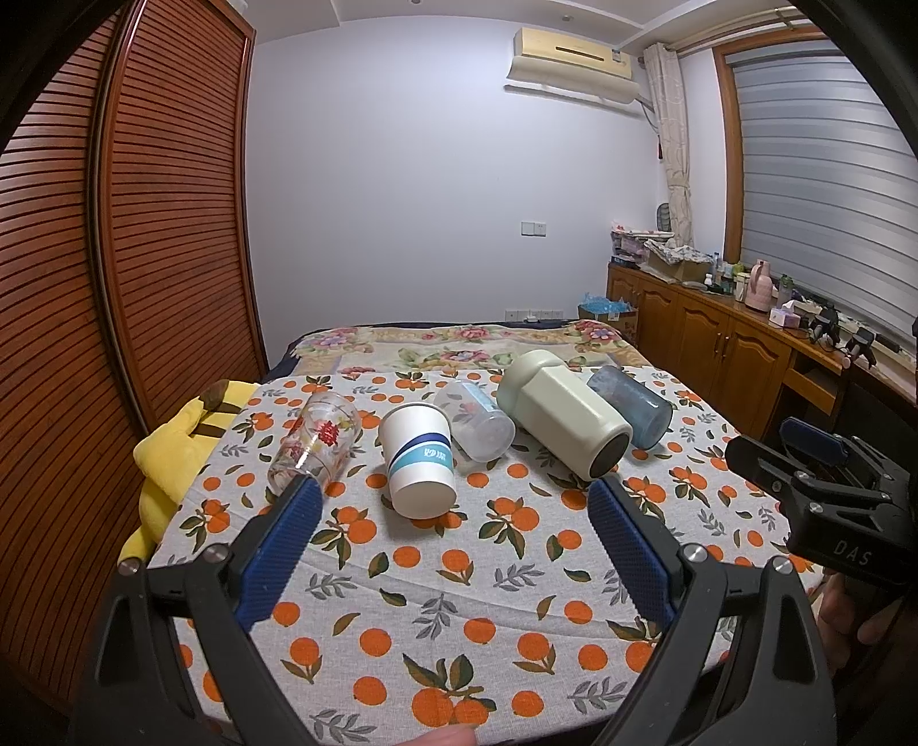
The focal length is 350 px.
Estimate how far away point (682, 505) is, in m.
0.279
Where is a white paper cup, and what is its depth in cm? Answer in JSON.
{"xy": [416, 428], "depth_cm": 29.4}
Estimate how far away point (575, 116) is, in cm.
178.7
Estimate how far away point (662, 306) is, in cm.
172.1
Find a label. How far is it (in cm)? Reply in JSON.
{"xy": [473, 389], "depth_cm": 37.2}
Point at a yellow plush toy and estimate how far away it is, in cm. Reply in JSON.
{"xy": [170, 457], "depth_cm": 40.5}
